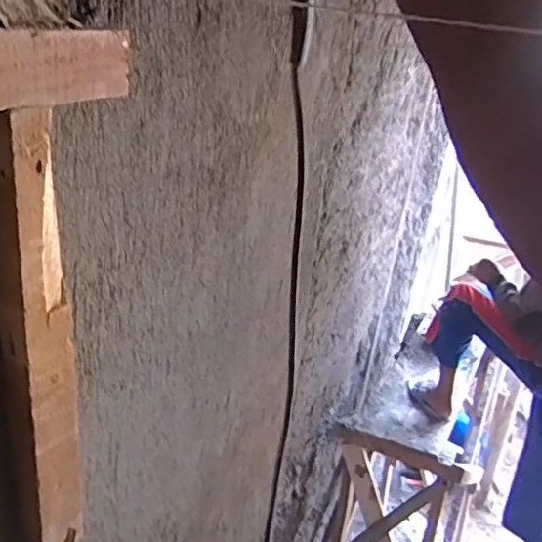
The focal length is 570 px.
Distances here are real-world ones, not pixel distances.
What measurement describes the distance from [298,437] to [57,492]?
3.778 feet

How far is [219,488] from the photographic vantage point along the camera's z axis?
3.909 ft

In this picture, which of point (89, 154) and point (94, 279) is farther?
point (94, 279)

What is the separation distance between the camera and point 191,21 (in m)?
0.652

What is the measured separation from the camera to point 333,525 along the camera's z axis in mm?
2290

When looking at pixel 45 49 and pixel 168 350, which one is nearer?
pixel 45 49

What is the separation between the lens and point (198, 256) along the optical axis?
820mm

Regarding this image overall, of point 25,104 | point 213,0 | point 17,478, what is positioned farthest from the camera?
point 213,0

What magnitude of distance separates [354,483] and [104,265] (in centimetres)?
171.8

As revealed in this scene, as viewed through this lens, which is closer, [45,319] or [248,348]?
[45,319]

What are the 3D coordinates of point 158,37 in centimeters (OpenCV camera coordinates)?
(-12.2, -25.3, 60.2)

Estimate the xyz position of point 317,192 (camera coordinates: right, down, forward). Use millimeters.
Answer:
(99, -168, 1231)

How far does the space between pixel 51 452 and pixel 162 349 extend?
257 mm

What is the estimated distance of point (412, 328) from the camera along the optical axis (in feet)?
9.159

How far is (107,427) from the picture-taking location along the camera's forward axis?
72.9cm

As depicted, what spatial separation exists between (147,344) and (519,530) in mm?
1896

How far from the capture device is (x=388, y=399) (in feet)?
7.138

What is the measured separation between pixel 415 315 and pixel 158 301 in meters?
2.224

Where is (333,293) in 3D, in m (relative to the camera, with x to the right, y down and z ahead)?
(0.167, 0.061, 1.563)

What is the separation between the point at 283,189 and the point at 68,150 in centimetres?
58.7

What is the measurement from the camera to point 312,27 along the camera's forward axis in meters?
0.985

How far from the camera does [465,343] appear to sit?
2072 millimetres

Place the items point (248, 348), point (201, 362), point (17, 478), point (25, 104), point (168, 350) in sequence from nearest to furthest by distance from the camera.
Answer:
point (25, 104), point (17, 478), point (168, 350), point (201, 362), point (248, 348)
